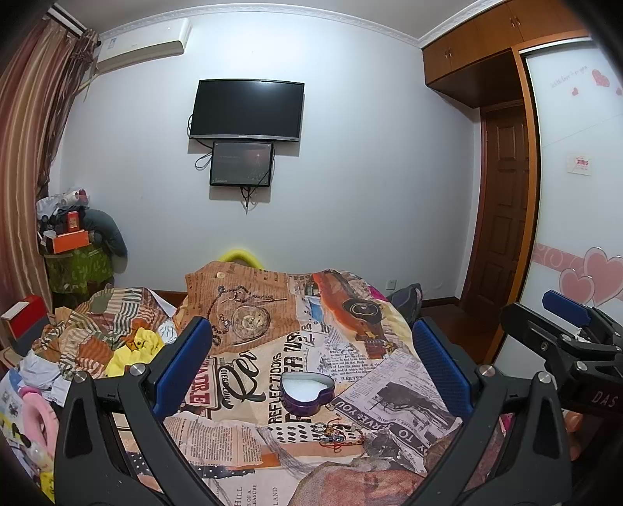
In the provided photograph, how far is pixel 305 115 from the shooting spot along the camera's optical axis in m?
1.468

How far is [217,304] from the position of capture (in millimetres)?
730

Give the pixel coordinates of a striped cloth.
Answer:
[104,331]

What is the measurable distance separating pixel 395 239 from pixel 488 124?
153.4 centimetres

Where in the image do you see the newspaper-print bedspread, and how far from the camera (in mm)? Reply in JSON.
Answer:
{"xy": [249, 373], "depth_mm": 450}

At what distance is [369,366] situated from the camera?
1.592ft

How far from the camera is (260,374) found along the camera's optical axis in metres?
0.448

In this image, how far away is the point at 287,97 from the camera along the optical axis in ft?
4.428

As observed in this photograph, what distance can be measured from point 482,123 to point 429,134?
0.723 meters

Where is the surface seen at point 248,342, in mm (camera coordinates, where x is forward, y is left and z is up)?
(668, 192, -278)

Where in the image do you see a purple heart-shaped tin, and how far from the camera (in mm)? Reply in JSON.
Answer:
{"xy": [307, 393], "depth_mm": 371}

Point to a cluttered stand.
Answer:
(74, 253)

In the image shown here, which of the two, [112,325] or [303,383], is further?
[112,325]

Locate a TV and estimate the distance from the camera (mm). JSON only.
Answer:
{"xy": [247, 111], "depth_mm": 1319}

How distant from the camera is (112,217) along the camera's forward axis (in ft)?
4.300

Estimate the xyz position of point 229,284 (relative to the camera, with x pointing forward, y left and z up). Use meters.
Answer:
(0.799, 0.289, -0.119)

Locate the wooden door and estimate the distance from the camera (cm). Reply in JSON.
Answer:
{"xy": [502, 217], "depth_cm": 156.3}

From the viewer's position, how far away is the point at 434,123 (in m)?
1.669

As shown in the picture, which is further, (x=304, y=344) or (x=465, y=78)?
(x=465, y=78)

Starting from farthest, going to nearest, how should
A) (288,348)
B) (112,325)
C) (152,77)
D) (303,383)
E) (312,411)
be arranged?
(152,77) → (112,325) → (288,348) → (303,383) → (312,411)

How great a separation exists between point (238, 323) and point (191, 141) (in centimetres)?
129.1

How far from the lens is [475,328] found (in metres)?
1.683

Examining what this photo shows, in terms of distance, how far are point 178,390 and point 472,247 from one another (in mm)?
2466
